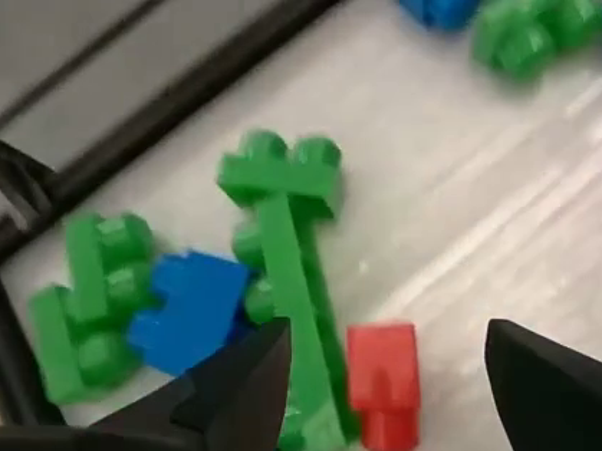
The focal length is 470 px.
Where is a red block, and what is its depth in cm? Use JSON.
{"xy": [382, 387], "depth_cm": 20.3}
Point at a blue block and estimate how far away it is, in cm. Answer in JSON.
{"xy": [194, 310], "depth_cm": 23.1}
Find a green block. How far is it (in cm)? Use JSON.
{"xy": [86, 300], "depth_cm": 24.1}
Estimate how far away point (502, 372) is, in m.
0.096
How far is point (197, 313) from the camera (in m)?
0.230
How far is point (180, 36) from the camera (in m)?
0.334
